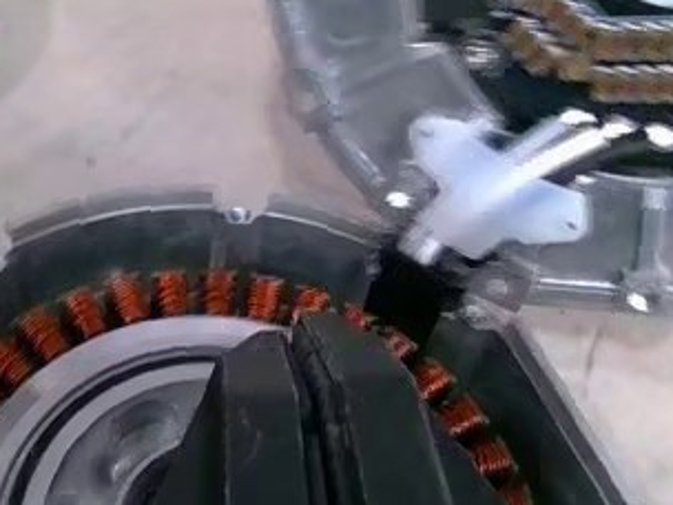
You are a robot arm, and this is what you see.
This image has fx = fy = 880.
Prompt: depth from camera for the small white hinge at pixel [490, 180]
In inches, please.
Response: 4.2 inches

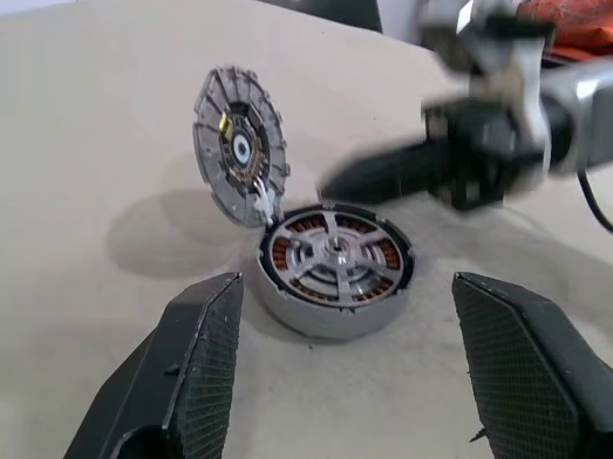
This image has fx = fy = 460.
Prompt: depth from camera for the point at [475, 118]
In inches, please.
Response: 9.7 inches

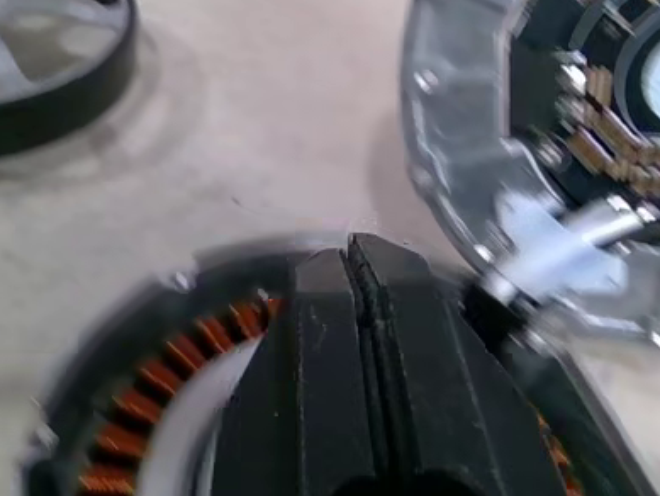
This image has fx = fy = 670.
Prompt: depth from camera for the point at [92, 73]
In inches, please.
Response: 6.1 inches

